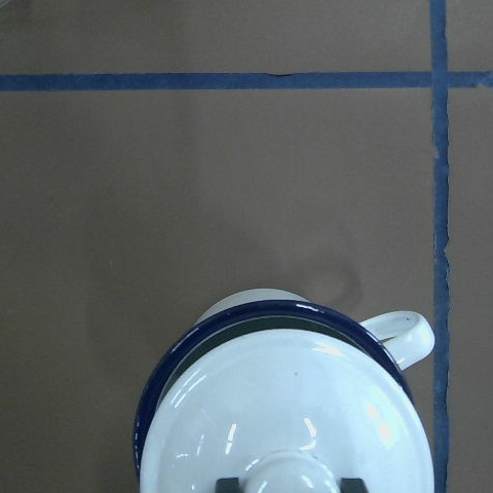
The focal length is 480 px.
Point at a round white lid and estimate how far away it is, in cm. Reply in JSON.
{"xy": [294, 392], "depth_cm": 15.7}
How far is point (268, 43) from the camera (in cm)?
28.5
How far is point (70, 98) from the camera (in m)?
0.284
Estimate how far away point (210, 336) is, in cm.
18.9
